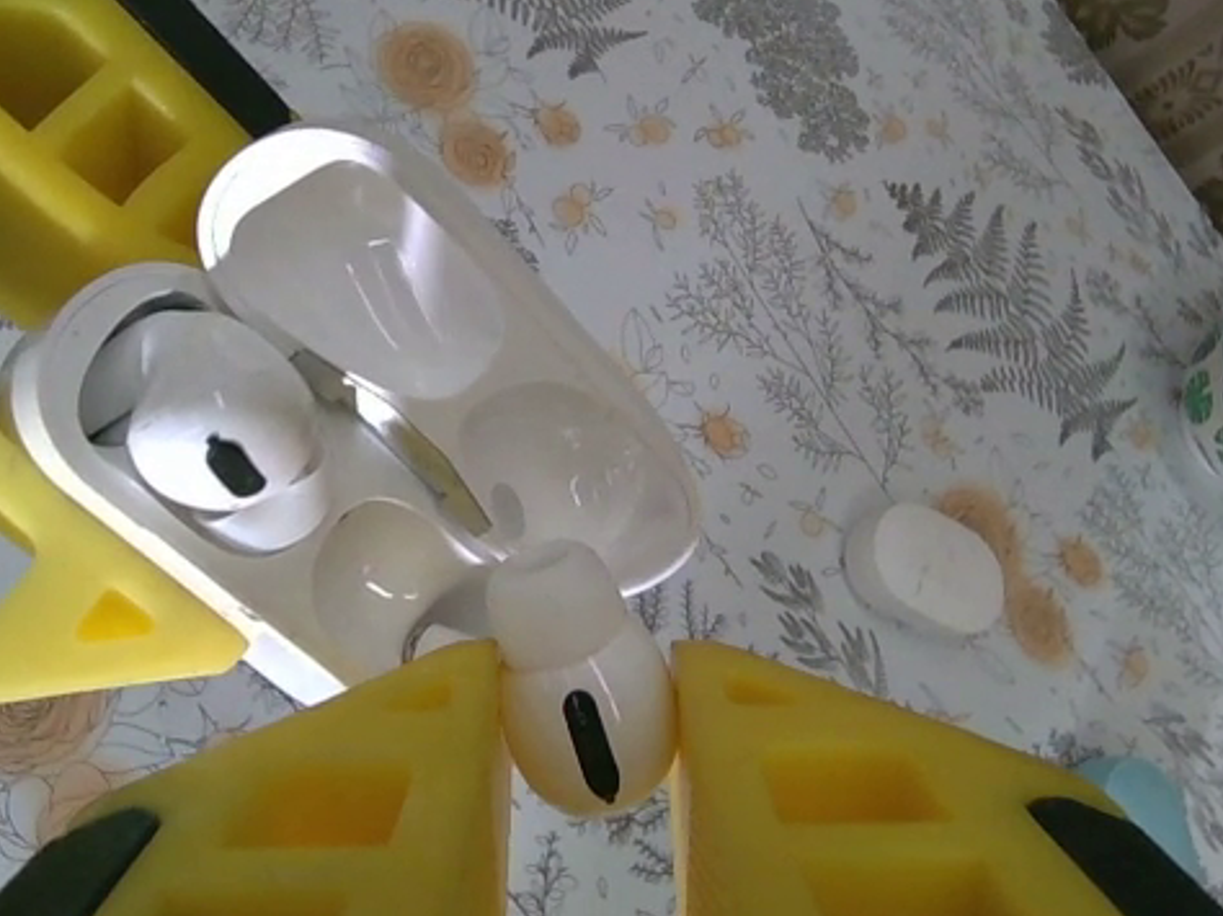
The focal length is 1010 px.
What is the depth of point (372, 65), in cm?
38.8
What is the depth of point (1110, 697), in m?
0.405
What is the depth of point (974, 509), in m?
0.416
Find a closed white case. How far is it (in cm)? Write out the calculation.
Pixel: (924, 568)
Edges: (847, 532), (1002, 609)
Size in pixels = sqrt((1002 - 847)^2 + (609 - 532)^2) = 173 px
Actual size: about 6.2 cm
Depth = focal length * actual size / size in pixels = 1010 * 6.2 / 173 = 36.2 cm
